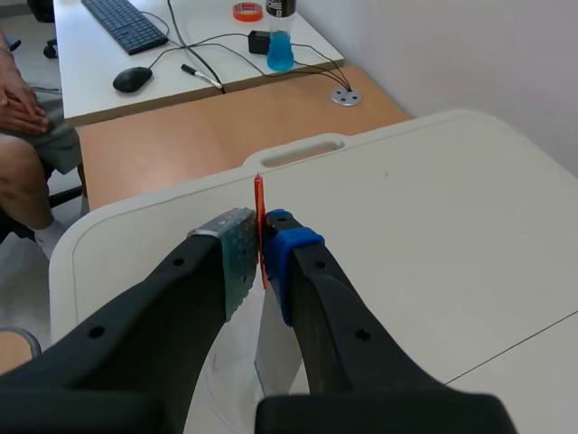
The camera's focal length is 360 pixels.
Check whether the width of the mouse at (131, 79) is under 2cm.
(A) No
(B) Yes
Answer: (A)
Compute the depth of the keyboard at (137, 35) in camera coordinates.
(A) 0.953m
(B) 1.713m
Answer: (A)
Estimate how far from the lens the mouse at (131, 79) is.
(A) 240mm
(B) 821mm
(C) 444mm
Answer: (B)
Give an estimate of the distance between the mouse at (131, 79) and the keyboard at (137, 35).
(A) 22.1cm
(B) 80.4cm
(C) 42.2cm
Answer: (A)
